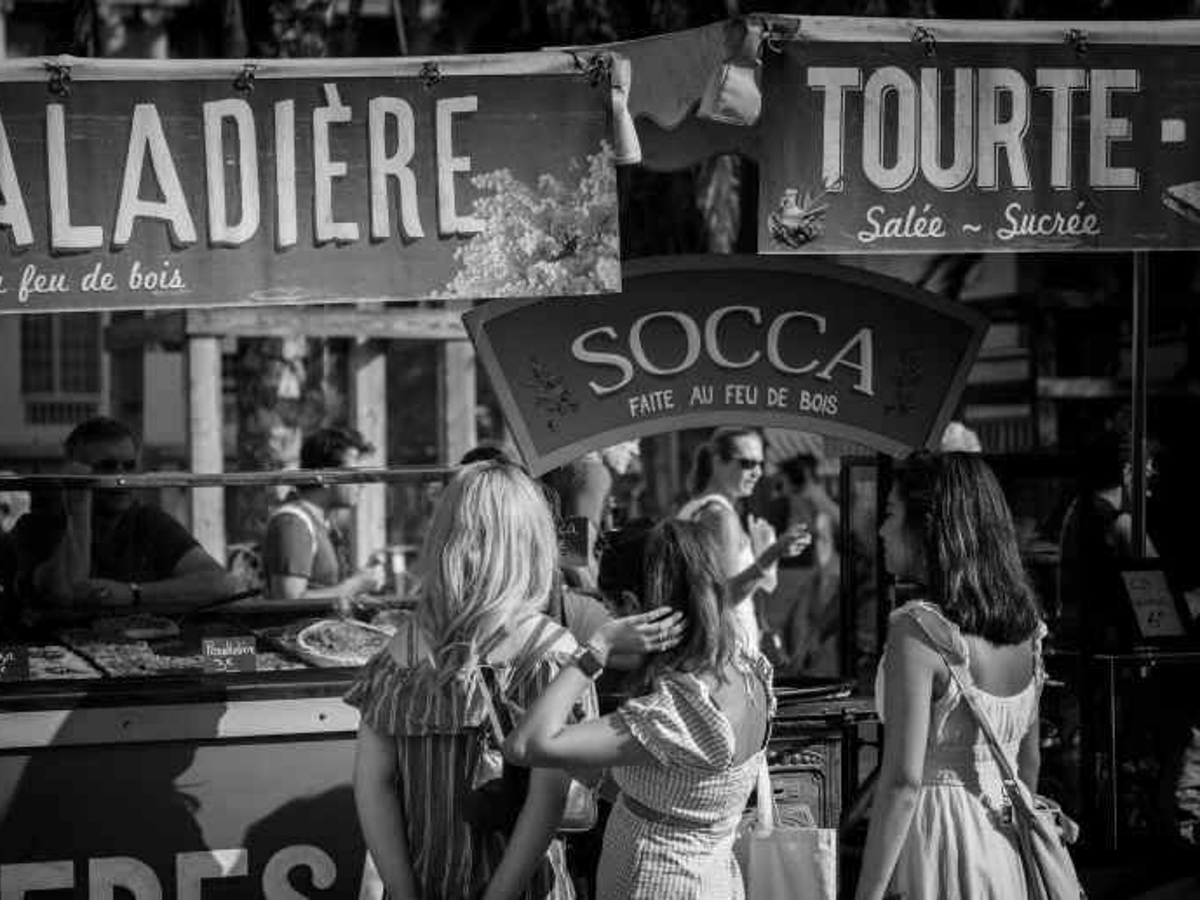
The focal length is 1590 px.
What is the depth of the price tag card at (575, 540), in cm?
615.6
